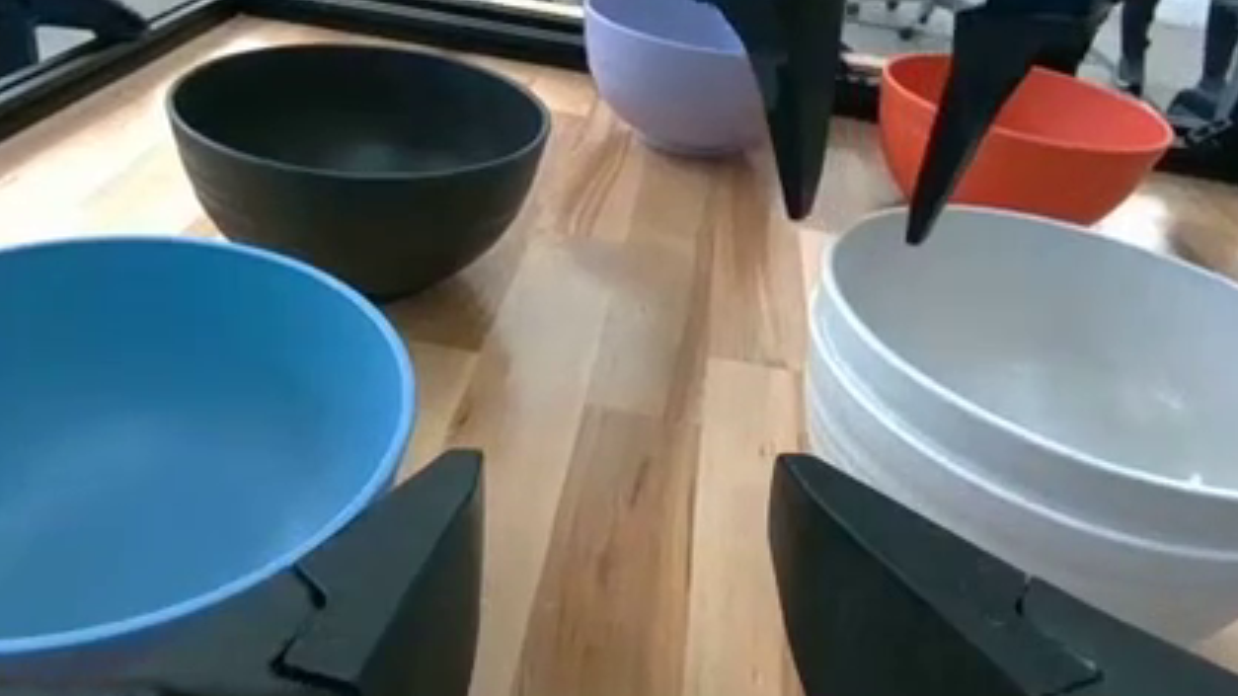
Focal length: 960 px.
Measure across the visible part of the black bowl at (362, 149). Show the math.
Physical span ≈ 14.2 cm
Edges: (172, 87), (513, 215)
Span in pixels = sqrt((513 - 172)^2 + (215 - 87)^2) = 364 px
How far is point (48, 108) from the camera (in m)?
0.509
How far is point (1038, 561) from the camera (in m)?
0.215
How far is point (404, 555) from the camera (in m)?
0.078
